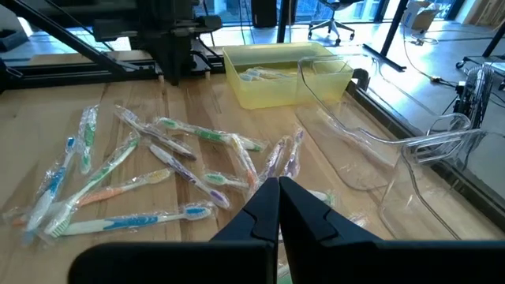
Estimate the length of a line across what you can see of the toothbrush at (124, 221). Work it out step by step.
Real size ≈ 16.5 cm
Endpoints: (66, 229), (210, 211)
Size in the image = √((210 − 66)² + (229 − 211)²) = 145 px
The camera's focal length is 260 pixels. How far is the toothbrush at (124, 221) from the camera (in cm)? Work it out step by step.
Distance from the camera = focal length × real size ÷ size in the image = 260 × 16.5 ÷ 145 = 29.6 cm
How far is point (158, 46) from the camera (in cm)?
37.1
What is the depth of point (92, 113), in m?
0.466
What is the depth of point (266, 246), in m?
0.035
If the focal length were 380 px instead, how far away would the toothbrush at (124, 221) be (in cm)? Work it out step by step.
Distance from the camera = focal length × real size ÷ size in the image = 380 × 16.5 ÷ 145 = 43.2 cm
